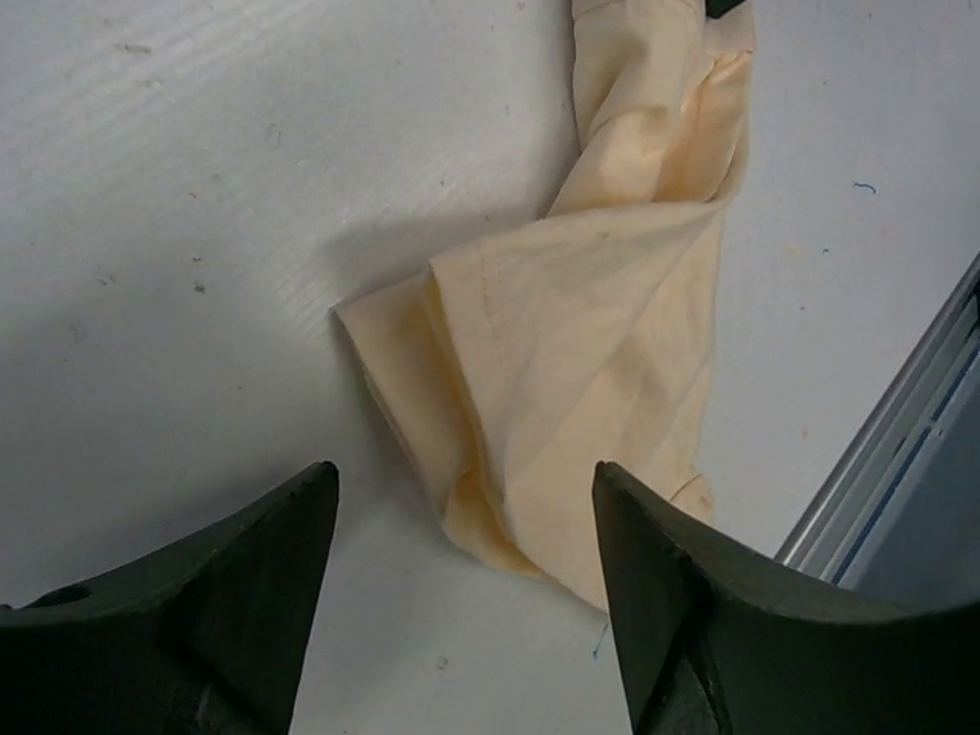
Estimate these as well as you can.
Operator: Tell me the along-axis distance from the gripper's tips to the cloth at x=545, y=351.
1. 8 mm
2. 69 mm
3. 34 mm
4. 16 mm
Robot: 3. 34 mm
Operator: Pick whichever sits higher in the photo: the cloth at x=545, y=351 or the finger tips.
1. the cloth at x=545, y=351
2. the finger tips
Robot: 1. the cloth at x=545, y=351
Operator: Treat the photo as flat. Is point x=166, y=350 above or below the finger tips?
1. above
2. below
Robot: 1. above
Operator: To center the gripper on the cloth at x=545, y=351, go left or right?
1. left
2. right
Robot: 2. right
